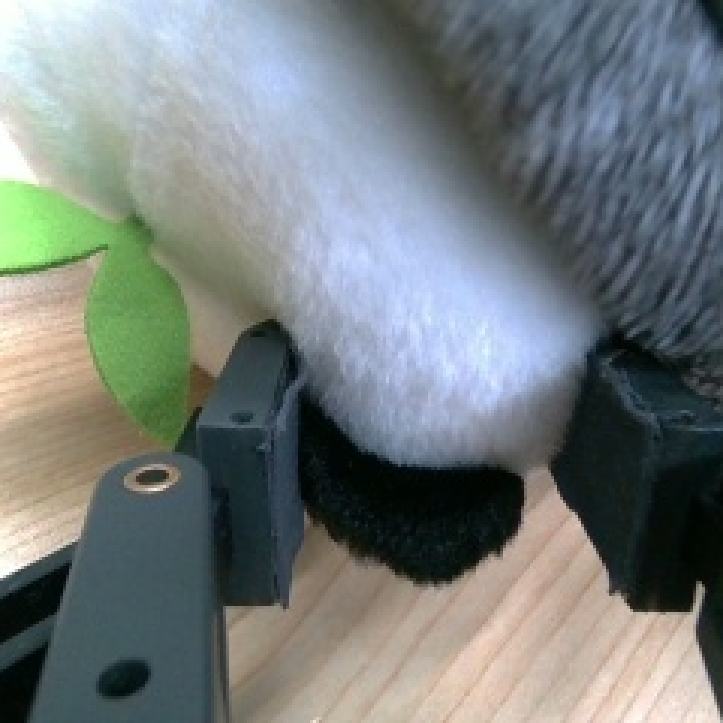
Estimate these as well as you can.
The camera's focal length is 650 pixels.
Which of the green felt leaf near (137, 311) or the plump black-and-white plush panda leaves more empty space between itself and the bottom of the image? the plump black-and-white plush panda
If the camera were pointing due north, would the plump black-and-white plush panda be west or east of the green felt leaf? east
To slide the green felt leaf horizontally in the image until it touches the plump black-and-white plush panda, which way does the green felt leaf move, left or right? right
